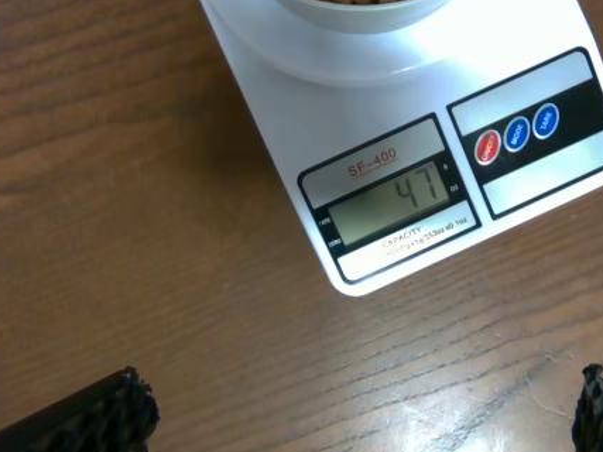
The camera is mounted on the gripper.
Hey, is the bowl at (333,16) within 9 cm of your fingertips right now? True or false? Answer: False.
How much higher or lower than the tool line is the white scale at (441,123), as seen by the wrist camera? Answer: Up: 3.0 cm.
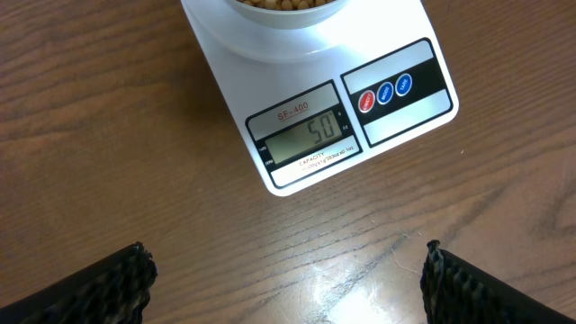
Hey, is the bowl at (294,19) within 6 cm of your fingertips right now? True or false? Answer: False.
How much higher or lower than the tool line is the scale at (337,86), as seen by the wrist camera? Answer: Up: 3.0 cm.
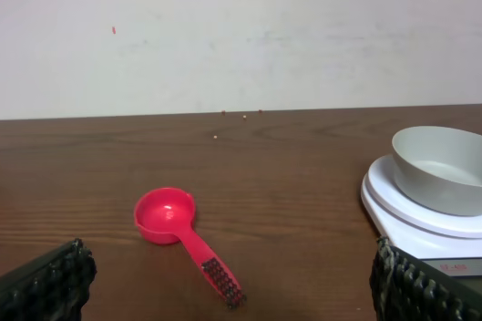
Hey, is the bowl at (457,170) within 20 cm of your fingertips right now? True or false? Answer: False.
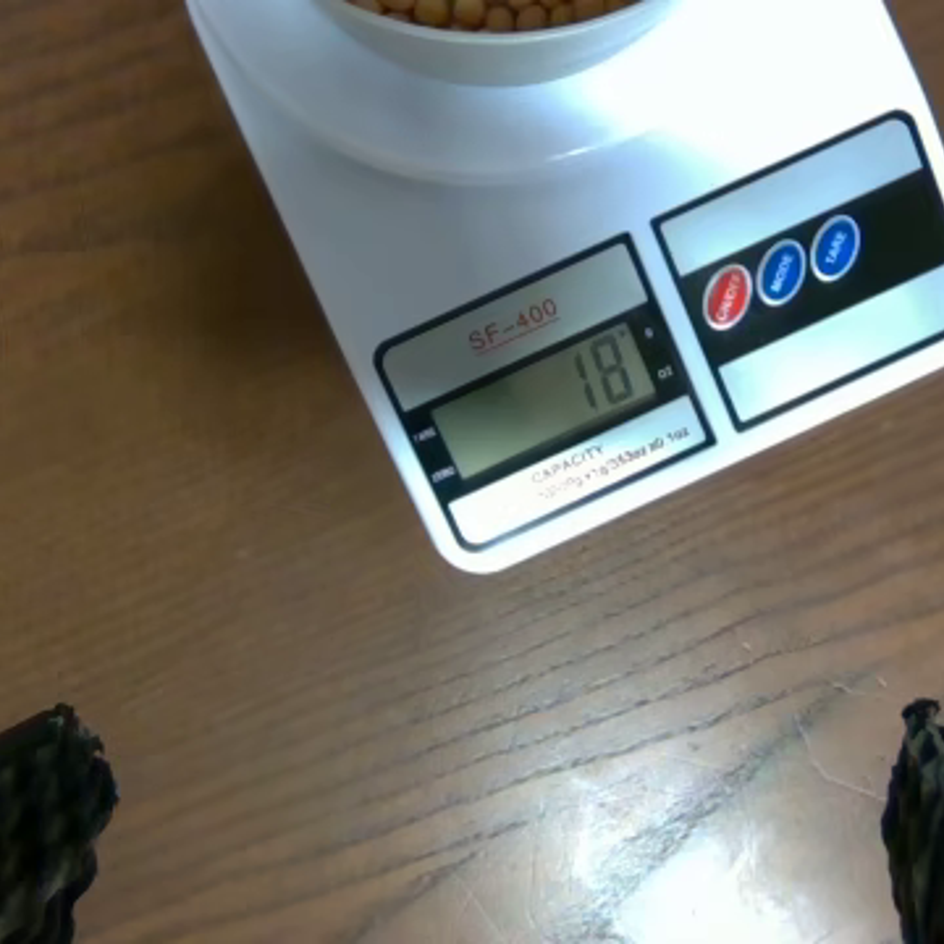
Hey, is the white bowl at (546,53) within 5.9 cm of your fingertips right now? True or false? Answer: False.
